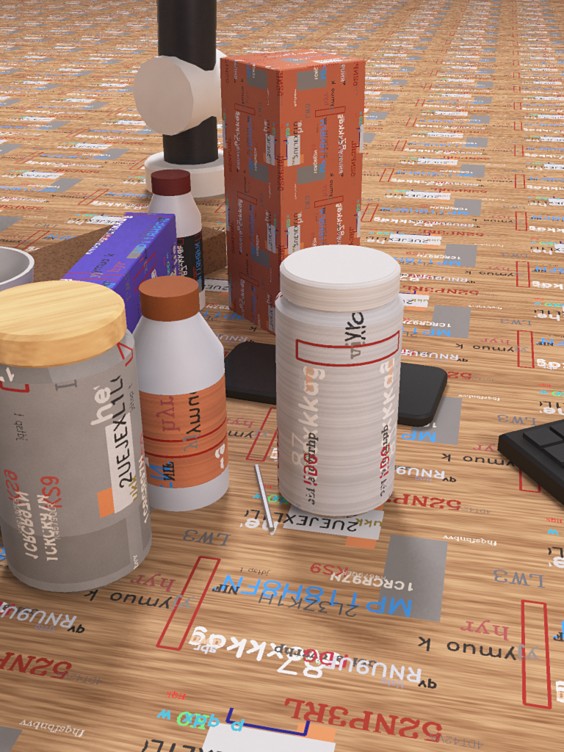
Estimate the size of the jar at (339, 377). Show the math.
True span ~ 14.2 cm
Edge pixels: (339, 244), (339, 518)
Span in pixels = 518 - 244 = 274 px
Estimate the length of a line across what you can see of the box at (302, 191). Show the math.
True span ~ 10.3 cm
Edge pixels: (224, 194), (360, 189)
Span in pixels = sqrt((360 - 224)**2 + (194 - 189)**2) = 136 px
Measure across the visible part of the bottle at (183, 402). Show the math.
True span ~ 12.6 cm
Edge pixels: (171, 276), (194, 509)
Span in pixels = sqrt((194 - 171)**2 + (509 - 276)**2) = 234 px
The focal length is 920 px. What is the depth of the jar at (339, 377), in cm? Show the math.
Depth = focal length * true span / span in pixels = 920 * 14.2 / 274 = 47.7 cm
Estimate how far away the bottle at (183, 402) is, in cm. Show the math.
Depth = focal length * true span / span in pixels = 920 * 12.6 / 234 = 49.5 cm
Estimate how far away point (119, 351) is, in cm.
39.9
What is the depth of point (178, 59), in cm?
96.8
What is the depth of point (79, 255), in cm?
76.4
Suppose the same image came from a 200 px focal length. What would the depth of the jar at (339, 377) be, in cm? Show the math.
Depth = focal length * true span / span in pixels = 200 * 14.2 / 274 = 10.4 cm
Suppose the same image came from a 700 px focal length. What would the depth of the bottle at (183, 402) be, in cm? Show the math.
Depth = focal length * true span / span in pixels = 700 * 12.6 / 234 = 37.7 cm
